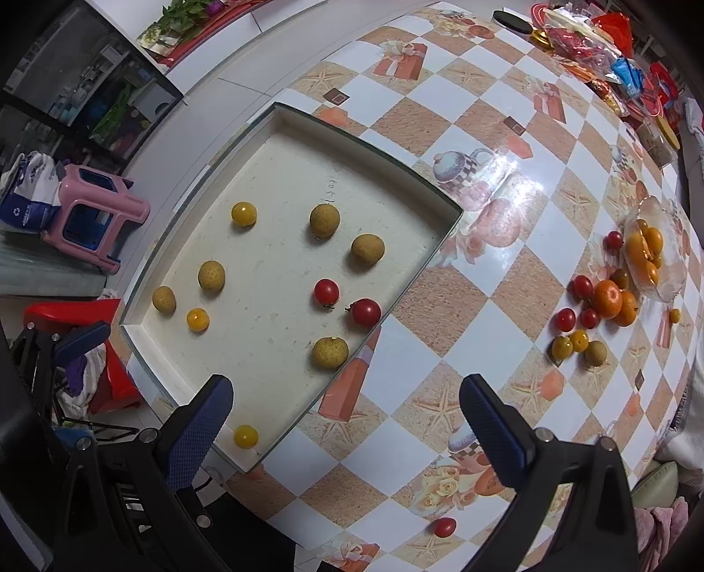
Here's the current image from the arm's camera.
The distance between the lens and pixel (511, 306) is 8.1 in.
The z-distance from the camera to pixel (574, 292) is 7.7 in.
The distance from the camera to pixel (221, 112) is 36.2 in.
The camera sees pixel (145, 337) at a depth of 9.6 in.
